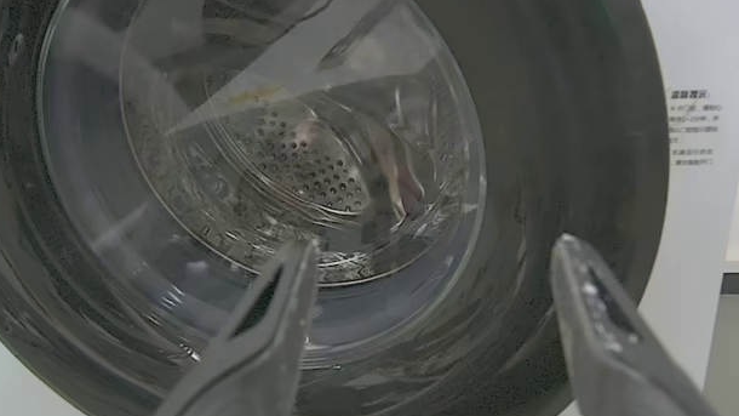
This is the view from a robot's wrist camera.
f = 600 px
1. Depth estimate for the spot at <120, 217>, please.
46.1 cm
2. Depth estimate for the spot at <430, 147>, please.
40.9 cm
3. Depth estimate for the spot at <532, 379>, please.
36.8 cm
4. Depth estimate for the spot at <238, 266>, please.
48.9 cm
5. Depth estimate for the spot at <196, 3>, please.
39.5 cm
